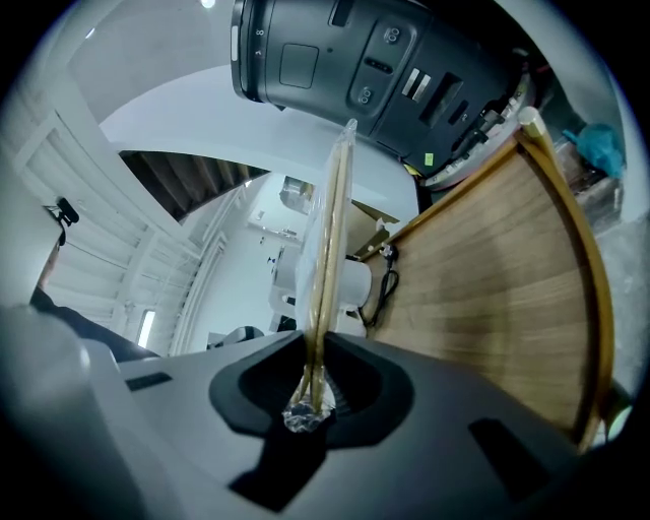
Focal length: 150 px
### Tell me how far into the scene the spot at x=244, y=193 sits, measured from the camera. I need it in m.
3.44

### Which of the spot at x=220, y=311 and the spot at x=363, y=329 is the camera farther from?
spot at x=220, y=311

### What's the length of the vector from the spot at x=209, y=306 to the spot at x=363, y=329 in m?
3.52

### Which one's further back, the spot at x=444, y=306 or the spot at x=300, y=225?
spot at x=300, y=225

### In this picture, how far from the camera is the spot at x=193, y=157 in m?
1.37

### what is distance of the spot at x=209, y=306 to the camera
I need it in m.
2.80

